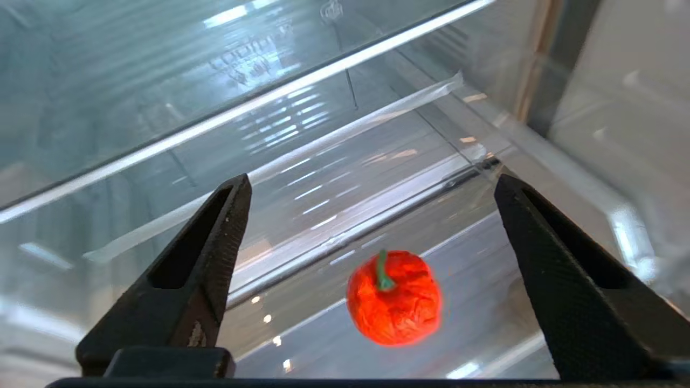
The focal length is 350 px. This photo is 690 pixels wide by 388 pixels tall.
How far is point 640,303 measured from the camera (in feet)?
0.234

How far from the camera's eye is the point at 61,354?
0.328 meters

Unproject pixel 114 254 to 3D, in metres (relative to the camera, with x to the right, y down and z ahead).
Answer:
(-0.223, 0.058, 0.334)

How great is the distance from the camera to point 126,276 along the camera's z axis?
33.0 cm

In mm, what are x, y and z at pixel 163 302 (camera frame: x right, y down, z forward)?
(-38, 23, 73)

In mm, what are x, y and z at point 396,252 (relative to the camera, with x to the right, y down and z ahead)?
(43, 49, 294)

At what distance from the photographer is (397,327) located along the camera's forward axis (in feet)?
0.881

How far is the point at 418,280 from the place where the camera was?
0.278m

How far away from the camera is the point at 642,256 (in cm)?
26.8

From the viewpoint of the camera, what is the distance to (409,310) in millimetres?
270

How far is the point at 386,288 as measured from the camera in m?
0.272

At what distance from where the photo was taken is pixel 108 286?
1.082ft
